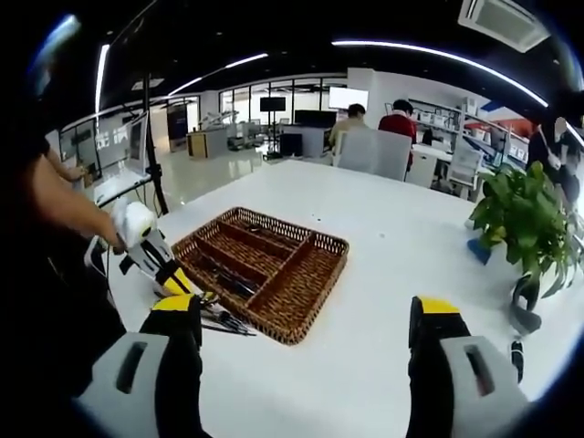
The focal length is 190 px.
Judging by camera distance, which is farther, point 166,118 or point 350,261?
point 166,118

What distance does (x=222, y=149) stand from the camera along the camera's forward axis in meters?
4.822

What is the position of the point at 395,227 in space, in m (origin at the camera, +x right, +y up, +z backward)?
(0.325, -0.051, -0.618)

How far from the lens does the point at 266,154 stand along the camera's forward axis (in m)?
4.665

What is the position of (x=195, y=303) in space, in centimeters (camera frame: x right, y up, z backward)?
(-6.2, -5.2, -9.0)

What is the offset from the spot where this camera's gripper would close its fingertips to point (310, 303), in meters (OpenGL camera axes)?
(0.004, -0.113, -0.204)

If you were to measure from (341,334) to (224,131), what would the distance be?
18.194ft

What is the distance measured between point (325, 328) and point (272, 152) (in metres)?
4.716

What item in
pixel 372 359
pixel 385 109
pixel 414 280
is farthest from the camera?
pixel 385 109

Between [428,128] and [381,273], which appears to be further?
[428,128]

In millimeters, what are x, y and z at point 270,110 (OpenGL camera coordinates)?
(-708, 2258, -3797)

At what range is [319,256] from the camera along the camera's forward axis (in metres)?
0.446

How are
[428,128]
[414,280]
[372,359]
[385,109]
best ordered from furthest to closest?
[385,109]
[428,128]
[414,280]
[372,359]

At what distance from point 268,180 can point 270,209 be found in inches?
13.01

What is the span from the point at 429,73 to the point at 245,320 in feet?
17.775

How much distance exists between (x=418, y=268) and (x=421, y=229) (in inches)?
9.41

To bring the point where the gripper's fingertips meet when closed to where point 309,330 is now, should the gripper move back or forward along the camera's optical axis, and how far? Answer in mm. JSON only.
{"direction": "forward", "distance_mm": 159}

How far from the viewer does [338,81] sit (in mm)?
4587

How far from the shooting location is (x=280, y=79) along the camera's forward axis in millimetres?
5028

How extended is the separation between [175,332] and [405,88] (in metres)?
5.332

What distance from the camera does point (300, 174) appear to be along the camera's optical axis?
1003 mm

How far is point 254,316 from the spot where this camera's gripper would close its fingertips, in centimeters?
19.1

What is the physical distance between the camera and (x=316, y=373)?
212 mm

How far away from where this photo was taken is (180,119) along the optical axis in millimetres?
5118

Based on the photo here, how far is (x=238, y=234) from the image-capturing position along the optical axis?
47.8 cm

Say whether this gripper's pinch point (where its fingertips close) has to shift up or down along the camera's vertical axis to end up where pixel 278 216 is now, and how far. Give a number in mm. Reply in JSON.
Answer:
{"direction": "up", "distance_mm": 43}
